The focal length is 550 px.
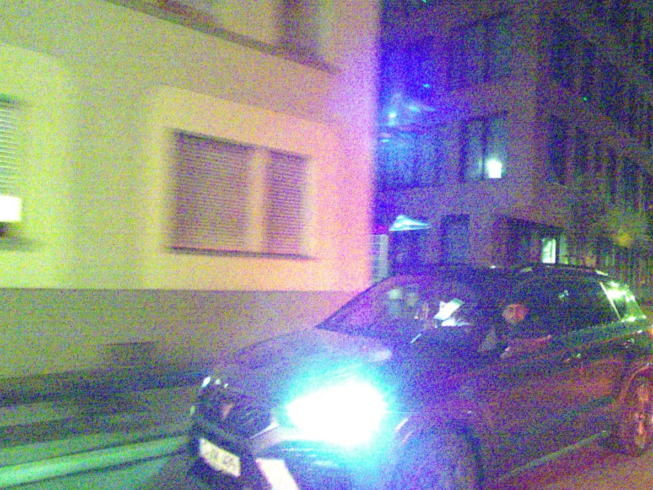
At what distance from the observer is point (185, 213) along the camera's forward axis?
321 inches

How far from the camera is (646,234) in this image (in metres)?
32.6

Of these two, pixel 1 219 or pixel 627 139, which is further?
pixel 627 139

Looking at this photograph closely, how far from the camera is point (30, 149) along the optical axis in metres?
6.85

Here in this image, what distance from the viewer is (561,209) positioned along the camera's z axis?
23425 millimetres

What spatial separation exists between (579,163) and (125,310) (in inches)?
922

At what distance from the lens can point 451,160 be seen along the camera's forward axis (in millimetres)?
24898

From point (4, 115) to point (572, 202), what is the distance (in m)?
18.1

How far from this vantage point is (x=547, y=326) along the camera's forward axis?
12.9 ft

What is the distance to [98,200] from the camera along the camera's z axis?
23.8ft

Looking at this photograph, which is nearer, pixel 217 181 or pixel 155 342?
pixel 155 342

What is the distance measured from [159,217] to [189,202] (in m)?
0.60

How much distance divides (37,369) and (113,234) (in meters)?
1.81

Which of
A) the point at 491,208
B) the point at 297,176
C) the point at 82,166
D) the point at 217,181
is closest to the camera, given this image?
the point at 82,166

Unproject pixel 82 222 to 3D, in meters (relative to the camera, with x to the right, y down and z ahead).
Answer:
(-3.04, -0.26, 7.14)

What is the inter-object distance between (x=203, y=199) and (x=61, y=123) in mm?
2047

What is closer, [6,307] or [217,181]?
[6,307]

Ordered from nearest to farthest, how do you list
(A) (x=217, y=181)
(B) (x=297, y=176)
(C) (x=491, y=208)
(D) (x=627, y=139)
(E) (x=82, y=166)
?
1. (E) (x=82, y=166)
2. (A) (x=217, y=181)
3. (B) (x=297, y=176)
4. (C) (x=491, y=208)
5. (D) (x=627, y=139)

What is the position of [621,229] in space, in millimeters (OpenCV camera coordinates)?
(16134, -854, 28801)

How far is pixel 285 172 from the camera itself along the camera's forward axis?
9.13 meters

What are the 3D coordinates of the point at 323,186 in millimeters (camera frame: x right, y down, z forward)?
(-39, -948, 9324)

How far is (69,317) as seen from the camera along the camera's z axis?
22.8 ft

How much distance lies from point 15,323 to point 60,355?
615 mm
